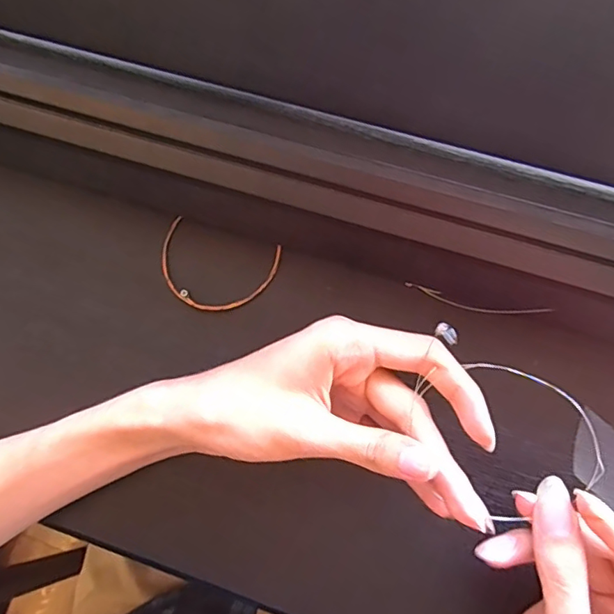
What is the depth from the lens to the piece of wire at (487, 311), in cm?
29.3
